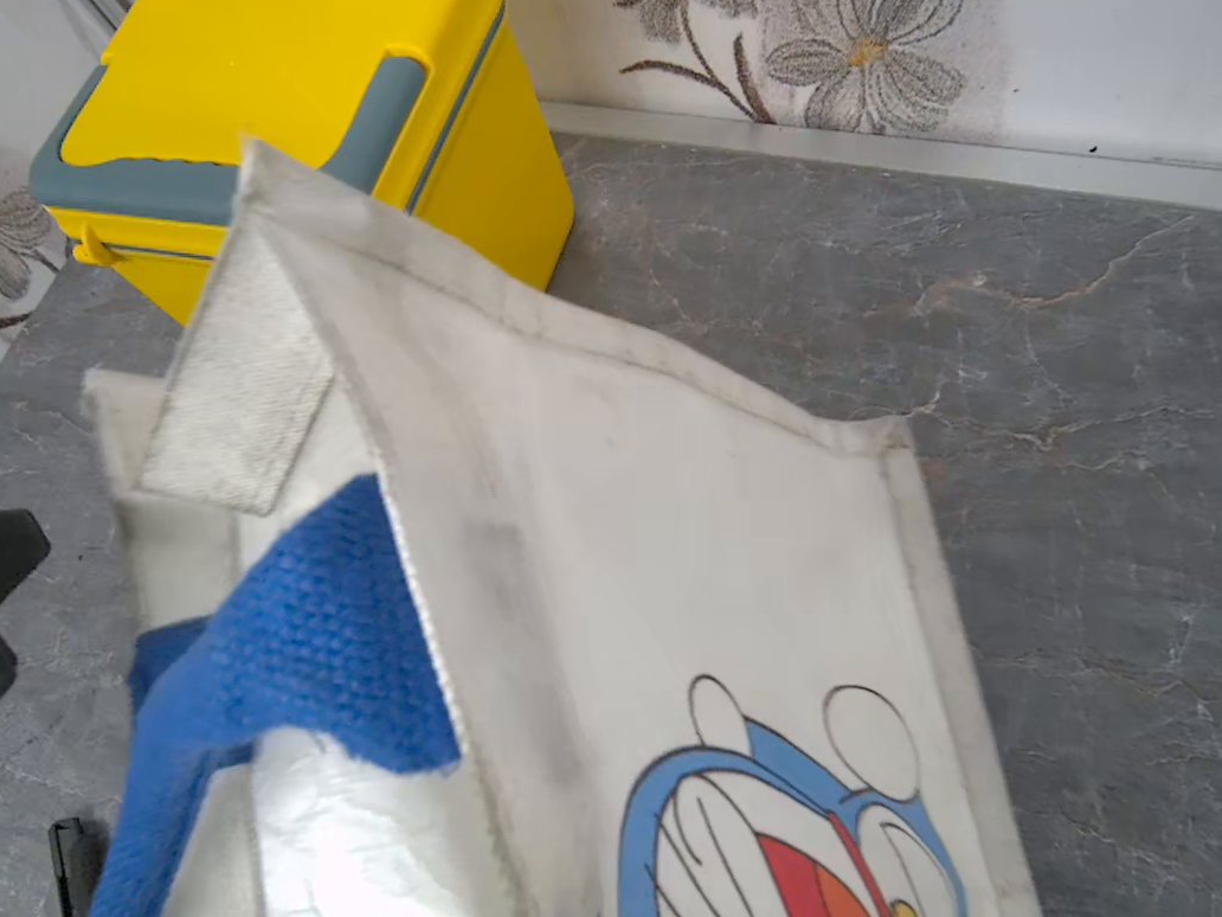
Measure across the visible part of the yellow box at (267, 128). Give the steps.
Actual size ≈ 24.3 cm
Edge pixels: (41, 150), (536, 104)
Size in the image = sqrt((536 - 41)^2 + (150 - 104)^2) = 497 px
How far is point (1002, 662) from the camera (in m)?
0.310
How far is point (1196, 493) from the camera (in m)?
0.308
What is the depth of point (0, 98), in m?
0.630
